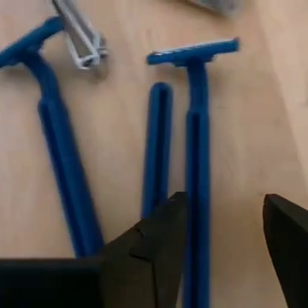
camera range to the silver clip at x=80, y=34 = 0.131 m
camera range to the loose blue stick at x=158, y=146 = 0.122 m
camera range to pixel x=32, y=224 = 0.124 m
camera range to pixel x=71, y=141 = 0.125 m
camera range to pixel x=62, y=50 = 0.137 m
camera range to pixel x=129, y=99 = 0.130 m
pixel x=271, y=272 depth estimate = 0.111 m
